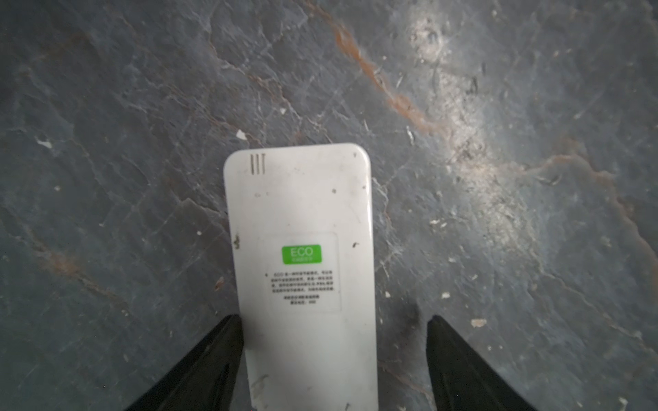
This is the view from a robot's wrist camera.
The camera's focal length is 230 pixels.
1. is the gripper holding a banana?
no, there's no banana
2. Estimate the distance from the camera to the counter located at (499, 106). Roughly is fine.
91 mm.
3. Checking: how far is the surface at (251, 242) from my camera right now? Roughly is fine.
90 mm.
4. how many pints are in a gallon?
8 pints
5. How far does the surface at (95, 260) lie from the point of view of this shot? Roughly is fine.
114 mm.
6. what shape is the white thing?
it's a long rectangle with rounded corners.
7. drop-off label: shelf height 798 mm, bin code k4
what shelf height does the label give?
798 mm
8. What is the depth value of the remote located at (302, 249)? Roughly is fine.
89 mm.
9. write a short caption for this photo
a white handheld device lies on a dark, veined stone-look surface.
